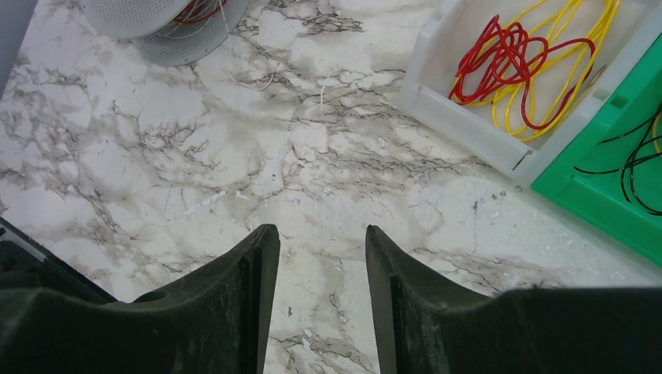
Prompt: For the quickest grab of the white bin at (x=451, y=30), should the gripper parked at the left or right edge of the picture be used?
A) right B) left
Response: A) right

Prompt: To move the white bin at (x=451, y=30) off the picture by the shortest route, should it be slid right or left?
A) right B) left
Response: A) right

Prompt: Which way, right or left, is the wrong direction to pan the camera to centre the green tray at (x=587, y=194)?
A) left B) right
Response: A) left

